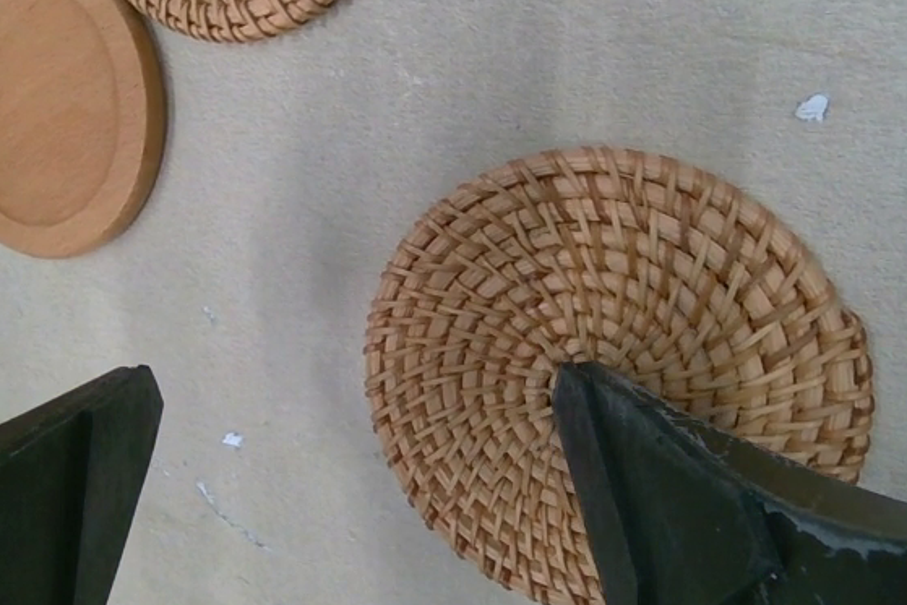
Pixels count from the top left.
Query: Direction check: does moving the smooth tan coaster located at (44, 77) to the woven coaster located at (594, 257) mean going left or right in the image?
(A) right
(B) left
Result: (A)
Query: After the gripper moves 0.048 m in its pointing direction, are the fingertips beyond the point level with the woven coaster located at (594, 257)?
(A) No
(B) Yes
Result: (B)
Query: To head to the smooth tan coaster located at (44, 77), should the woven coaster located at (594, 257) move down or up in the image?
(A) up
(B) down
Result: (A)
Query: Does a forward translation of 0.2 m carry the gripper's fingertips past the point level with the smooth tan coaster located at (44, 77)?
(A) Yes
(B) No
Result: (A)
